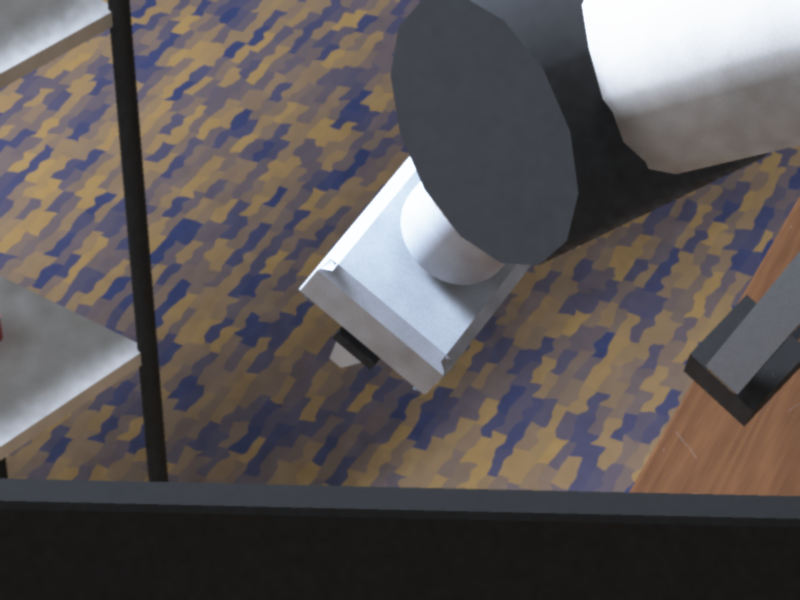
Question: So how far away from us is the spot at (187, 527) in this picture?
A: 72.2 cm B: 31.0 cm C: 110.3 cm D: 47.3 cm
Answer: D

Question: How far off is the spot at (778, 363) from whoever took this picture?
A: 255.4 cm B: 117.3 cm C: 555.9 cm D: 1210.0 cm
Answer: B

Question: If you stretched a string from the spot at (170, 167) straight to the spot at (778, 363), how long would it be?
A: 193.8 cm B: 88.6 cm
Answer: A

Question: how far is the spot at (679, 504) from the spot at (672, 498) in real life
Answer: 0.2 cm.

